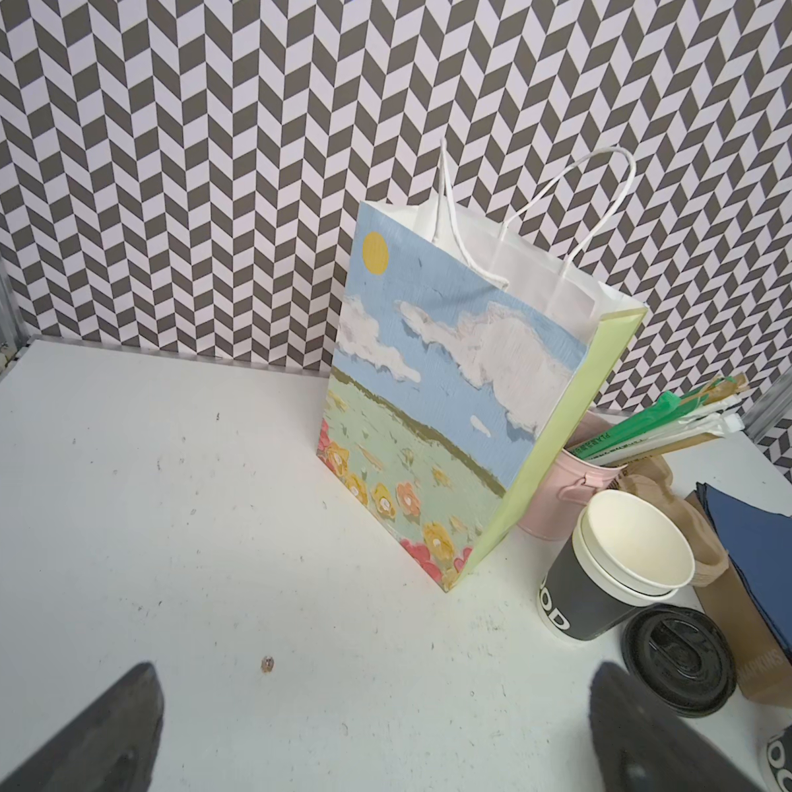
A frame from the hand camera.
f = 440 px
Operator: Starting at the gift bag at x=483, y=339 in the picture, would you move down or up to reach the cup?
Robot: down
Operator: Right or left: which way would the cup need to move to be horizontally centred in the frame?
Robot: left
